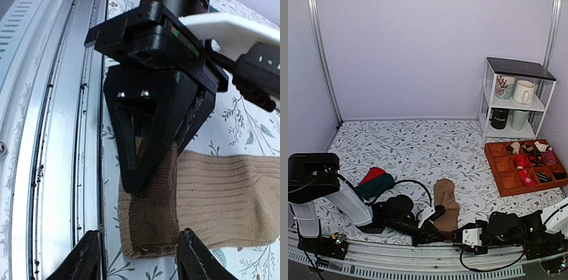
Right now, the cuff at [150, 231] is 22 millimeters from the gripper tips.
